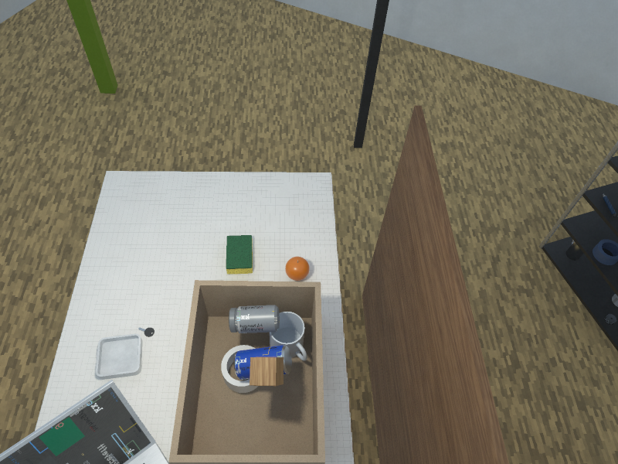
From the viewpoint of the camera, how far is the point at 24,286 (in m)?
2.304

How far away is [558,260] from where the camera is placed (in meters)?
2.506

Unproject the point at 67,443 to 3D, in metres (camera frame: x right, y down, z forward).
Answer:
(-0.479, 0.419, 0.986)

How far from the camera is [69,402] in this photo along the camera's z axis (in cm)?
117.0

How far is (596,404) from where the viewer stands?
2105 mm

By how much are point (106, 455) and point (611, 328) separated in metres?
2.210

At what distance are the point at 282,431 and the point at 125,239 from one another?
70.7 centimetres

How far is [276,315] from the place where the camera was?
1.156m

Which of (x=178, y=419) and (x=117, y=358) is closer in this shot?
(x=178, y=419)

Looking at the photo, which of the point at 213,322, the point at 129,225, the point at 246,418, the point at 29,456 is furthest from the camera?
the point at 129,225

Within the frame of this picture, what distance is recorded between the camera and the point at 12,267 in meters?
2.358

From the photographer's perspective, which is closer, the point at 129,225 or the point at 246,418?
the point at 246,418

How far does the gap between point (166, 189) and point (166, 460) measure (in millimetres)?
797

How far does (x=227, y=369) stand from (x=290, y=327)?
194mm

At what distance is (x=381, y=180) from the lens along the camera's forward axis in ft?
9.145

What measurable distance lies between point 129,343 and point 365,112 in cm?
188.1

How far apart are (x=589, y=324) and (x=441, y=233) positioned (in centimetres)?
156.8

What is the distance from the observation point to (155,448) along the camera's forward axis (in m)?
1.110

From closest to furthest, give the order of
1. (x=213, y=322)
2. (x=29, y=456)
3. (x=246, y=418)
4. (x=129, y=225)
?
1. (x=29, y=456)
2. (x=246, y=418)
3. (x=213, y=322)
4. (x=129, y=225)

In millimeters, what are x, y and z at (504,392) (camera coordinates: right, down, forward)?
(830, 682, 2116)

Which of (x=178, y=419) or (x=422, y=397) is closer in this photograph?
(x=178, y=419)

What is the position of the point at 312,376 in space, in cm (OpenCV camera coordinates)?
(0.9, 35.5, 122.6)

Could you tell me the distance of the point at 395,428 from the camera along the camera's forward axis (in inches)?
65.80
